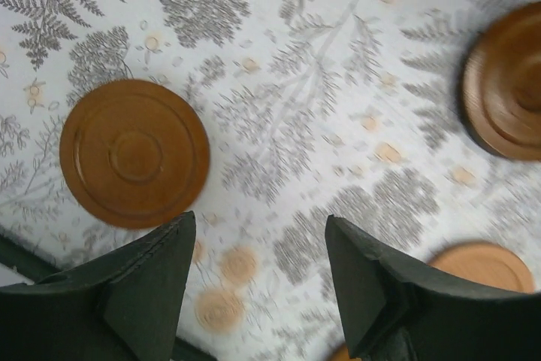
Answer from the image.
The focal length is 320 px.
Q1. Would you say the dark brown coaster at pixel (134, 142) is left or right of the gripper?
A1. I'm going with left.

Q2. How much farther forward along the gripper's pointing direction is the dark brown coaster at pixel (134, 142) than the fingertips (centimetres)?
A2. About 9.2 cm, forward only.

